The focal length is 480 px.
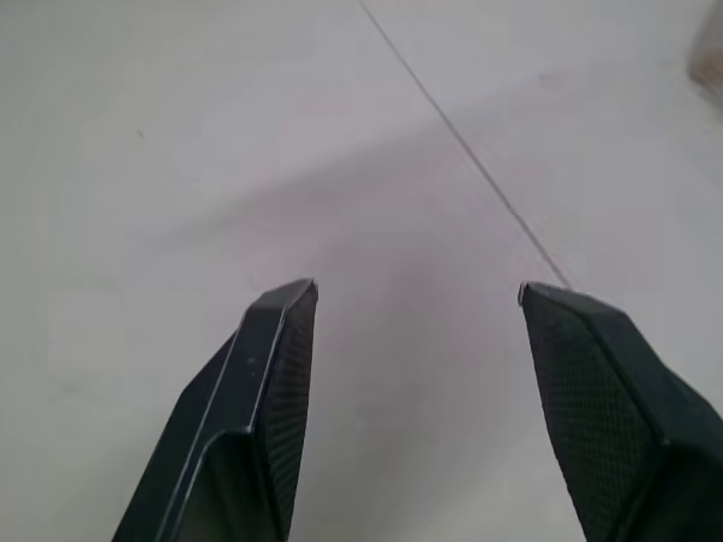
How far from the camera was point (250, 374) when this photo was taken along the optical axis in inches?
2.54

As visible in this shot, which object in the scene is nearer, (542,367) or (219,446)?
(219,446)

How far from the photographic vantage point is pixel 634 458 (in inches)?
2.40

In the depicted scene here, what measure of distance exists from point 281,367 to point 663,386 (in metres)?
0.05

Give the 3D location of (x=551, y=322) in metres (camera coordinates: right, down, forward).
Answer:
(0.034, 0.009, 0.085)

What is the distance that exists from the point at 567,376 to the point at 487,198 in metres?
0.21

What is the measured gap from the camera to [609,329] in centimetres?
7.1

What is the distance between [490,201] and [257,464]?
9.41 inches

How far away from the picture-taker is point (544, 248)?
0.26m

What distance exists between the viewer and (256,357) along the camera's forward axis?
67 millimetres

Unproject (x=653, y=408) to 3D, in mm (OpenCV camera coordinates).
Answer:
(37, 17, 60)

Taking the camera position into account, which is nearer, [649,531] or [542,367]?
[649,531]

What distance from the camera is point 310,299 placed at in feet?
0.31

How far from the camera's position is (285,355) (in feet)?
0.23

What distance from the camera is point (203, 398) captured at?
0.203 ft

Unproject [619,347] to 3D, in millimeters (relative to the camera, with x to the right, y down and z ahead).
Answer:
(37, 11, 68)

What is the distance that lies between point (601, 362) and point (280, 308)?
4.8 cm

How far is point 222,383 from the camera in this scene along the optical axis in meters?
0.06

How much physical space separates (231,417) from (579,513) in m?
0.06
